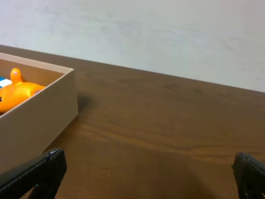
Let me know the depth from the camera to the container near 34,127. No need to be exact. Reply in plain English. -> The distance between the lens and the container near 34,127 is 258 mm.
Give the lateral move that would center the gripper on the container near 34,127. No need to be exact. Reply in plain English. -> The lateral move that lines the hand up with the container near 34,127 is 166 mm left.
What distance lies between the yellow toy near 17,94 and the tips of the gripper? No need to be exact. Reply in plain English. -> Distance from the claw tips to the yellow toy near 17,94 is estimated at 261 mm.
